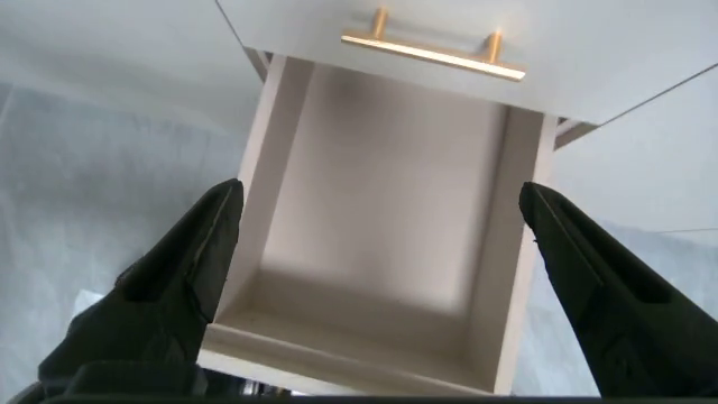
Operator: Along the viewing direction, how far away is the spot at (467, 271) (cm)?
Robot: 54.5 cm
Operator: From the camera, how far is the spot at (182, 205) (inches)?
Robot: 37.4 in
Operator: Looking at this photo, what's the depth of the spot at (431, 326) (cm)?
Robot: 53.4 cm
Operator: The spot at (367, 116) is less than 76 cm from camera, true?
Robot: yes
